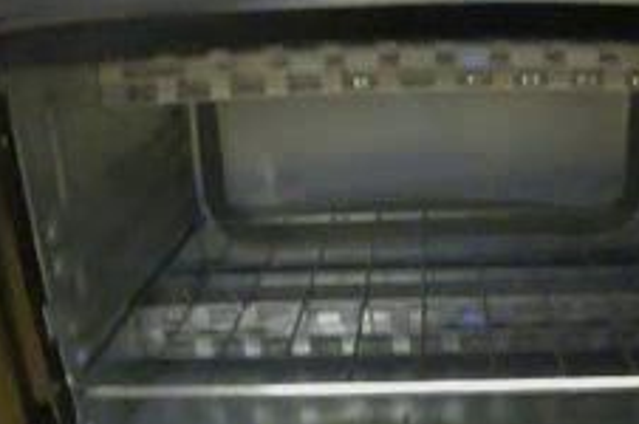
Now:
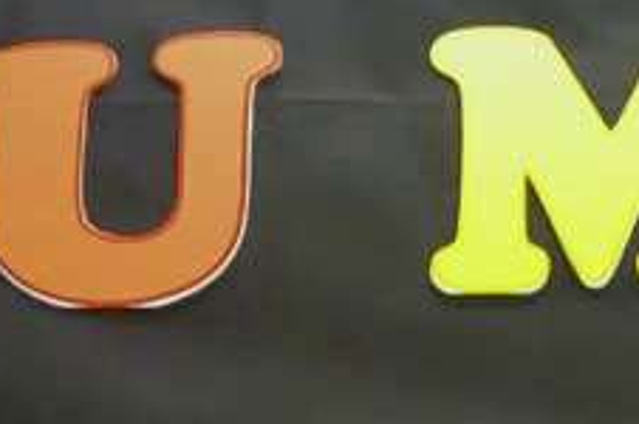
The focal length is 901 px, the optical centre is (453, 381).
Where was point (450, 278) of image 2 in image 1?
out of view
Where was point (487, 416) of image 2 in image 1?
out of view
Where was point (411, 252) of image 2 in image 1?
out of view
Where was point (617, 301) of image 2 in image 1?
out of view
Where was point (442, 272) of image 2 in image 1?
out of view
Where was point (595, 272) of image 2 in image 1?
out of view
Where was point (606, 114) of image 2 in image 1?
out of view
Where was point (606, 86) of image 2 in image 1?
out of view
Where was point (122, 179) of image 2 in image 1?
out of view
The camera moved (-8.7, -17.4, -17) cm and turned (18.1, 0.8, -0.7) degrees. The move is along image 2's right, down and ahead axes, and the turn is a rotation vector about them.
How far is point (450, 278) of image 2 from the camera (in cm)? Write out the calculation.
Same point in image 1: out of view, so can't triangulate
Estimated depth ≈ 77.1 cm
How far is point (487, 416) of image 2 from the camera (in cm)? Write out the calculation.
Same point in image 1: out of view, so can't triangulate
Estimated depth ≈ 78.0 cm
